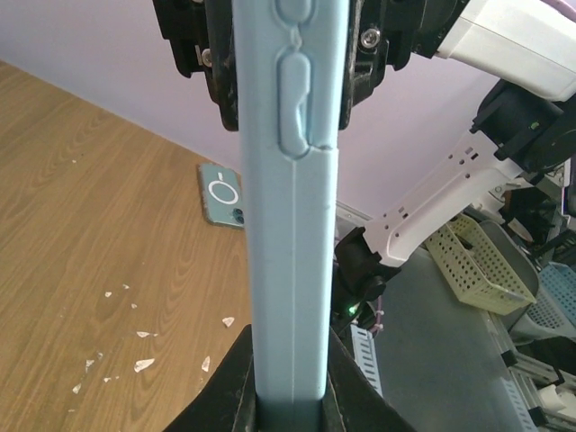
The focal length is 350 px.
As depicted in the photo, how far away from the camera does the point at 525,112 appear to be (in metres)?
0.352

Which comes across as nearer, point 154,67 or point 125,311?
point 125,311

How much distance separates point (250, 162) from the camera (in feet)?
0.156

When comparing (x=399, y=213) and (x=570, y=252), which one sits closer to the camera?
(x=399, y=213)

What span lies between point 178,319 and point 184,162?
0.314 metres

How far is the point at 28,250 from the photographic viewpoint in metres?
0.386

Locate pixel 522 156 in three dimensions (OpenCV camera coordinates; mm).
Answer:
(246, -66, 364)

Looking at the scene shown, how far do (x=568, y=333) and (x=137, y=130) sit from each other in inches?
51.04

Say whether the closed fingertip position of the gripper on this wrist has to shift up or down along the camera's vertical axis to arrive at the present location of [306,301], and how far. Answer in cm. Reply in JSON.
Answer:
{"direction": "up", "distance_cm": 2.1}

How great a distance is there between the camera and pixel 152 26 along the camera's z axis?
591 millimetres

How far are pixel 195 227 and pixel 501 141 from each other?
1.375 ft

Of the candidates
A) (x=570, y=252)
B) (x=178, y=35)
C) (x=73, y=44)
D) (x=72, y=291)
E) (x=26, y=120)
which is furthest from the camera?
(x=570, y=252)

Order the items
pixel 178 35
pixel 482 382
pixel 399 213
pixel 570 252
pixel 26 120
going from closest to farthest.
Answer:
pixel 178 35 < pixel 399 213 < pixel 26 120 < pixel 482 382 < pixel 570 252

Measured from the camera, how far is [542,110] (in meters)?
0.342

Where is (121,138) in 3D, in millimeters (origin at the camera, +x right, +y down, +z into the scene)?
(-279, -138, 595)

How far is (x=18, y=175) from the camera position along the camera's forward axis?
17.46 inches

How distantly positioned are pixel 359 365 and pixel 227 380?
1.699ft

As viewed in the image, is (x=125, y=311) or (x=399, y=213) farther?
(x=399, y=213)

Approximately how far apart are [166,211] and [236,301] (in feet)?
0.575

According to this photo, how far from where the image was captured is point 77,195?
0.470m

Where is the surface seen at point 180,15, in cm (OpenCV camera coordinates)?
(-4.3, -8.3, 14.3)

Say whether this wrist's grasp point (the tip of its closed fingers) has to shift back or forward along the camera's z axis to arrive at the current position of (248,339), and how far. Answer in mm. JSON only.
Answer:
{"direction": "back", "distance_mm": 17}

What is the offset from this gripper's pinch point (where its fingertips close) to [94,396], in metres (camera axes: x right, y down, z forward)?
(-0.182, 0.132, 0.233)

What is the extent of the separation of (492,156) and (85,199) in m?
0.505

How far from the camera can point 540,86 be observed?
311 mm

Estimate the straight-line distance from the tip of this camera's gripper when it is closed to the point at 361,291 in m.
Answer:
0.421

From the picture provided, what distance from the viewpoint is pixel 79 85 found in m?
0.652
